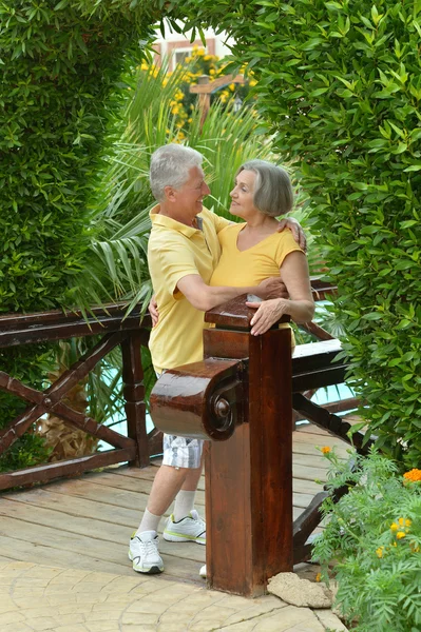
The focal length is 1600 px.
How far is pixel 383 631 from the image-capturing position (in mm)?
4069

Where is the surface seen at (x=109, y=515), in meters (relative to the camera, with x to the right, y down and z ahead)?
(-0.44, 0.87, 6.98)

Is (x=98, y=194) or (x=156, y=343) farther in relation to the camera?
(x=98, y=194)

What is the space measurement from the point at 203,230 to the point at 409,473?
1.70 metres

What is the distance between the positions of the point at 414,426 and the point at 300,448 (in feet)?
13.8

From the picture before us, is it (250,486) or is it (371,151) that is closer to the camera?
(371,151)

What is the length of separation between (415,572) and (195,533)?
7.74 feet

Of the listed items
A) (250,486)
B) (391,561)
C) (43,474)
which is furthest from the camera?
(43,474)

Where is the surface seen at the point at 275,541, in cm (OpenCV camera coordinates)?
(21, 74, 522)

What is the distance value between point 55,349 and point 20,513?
4.44 feet

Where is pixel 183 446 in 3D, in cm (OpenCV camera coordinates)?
(-10, 47, 581)

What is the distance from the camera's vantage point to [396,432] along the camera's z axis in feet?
15.9

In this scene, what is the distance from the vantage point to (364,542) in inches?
172

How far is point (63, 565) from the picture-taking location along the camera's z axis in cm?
595

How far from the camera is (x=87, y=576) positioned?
553 centimetres

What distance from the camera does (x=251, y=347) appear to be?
201 inches

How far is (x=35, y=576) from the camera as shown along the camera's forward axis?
18.3 feet

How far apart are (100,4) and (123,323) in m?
2.45

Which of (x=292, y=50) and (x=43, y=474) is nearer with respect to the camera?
(x=292, y=50)

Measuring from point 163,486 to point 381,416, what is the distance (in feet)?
4.25

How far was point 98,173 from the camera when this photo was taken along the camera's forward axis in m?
8.12

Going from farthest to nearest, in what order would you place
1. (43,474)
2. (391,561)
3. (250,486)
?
(43,474)
(250,486)
(391,561)

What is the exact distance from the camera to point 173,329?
5795mm
